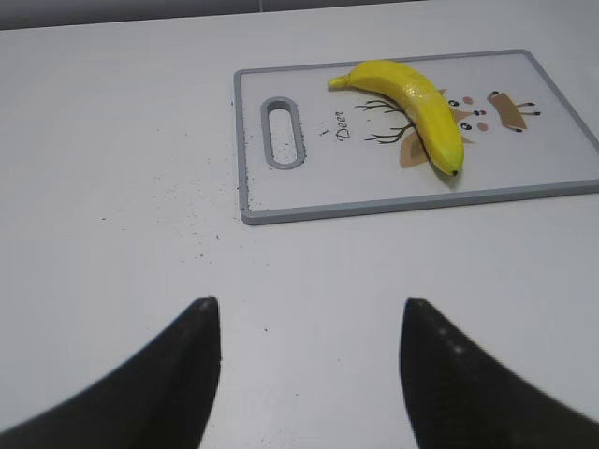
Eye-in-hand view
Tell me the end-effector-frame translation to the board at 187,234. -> left 10.4 cm, down 8.8 cm, forward 27.1 cm
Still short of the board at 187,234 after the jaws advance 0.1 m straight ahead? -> yes
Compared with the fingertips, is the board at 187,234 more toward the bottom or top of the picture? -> top
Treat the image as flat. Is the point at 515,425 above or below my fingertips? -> below
